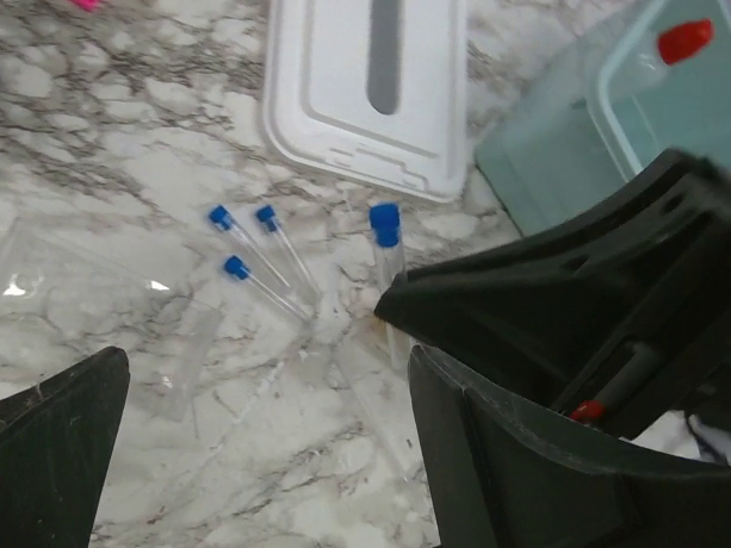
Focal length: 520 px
Input: Distance from the end of the fingers to the white lid, please.
Output: 35.8 centimetres.
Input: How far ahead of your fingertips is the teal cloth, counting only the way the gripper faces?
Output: I can't tell, because I don't see any teal cloth.
